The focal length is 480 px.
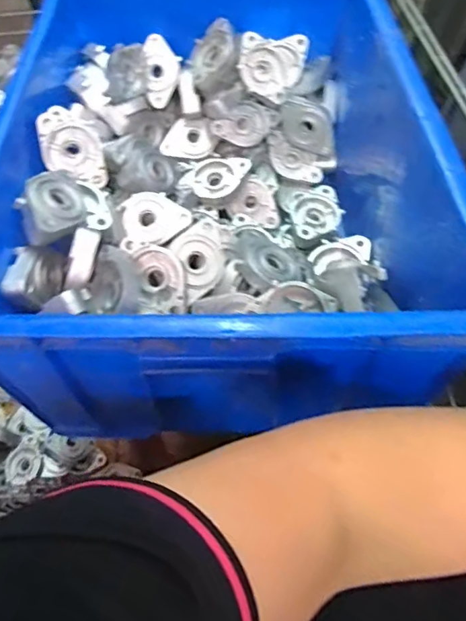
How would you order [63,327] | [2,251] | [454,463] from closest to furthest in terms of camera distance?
1. [454,463]
2. [63,327]
3. [2,251]

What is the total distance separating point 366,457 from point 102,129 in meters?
0.48

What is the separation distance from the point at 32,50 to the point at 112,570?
517 millimetres

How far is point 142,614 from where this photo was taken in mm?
217

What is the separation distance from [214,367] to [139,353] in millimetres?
56

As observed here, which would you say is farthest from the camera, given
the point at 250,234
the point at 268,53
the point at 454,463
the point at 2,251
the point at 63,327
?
the point at 268,53

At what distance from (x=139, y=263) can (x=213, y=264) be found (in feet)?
0.27

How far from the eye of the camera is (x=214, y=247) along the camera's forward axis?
0.54 metres

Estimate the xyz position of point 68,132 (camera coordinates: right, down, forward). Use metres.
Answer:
(-0.188, -0.204, 0.508)

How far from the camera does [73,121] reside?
50.5cm

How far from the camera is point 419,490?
0.26 metres

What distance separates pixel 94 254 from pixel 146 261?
0.199 ft

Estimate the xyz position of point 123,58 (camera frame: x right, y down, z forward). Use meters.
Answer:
(-0.147, -0.340, 0.589)

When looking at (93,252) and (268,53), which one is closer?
(93,252)

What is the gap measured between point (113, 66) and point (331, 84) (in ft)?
1.04

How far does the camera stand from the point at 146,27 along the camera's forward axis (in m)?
0.66

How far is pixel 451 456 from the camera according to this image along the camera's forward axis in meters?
0.26

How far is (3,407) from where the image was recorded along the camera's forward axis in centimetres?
106.0

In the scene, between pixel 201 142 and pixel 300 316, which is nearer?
pixel 300 316

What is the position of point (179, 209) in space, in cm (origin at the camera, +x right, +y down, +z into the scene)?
(-6.3, -12.0, 55.1)

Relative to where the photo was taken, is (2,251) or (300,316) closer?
(300,316)

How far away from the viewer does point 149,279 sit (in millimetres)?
521

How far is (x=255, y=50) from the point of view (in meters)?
0.61
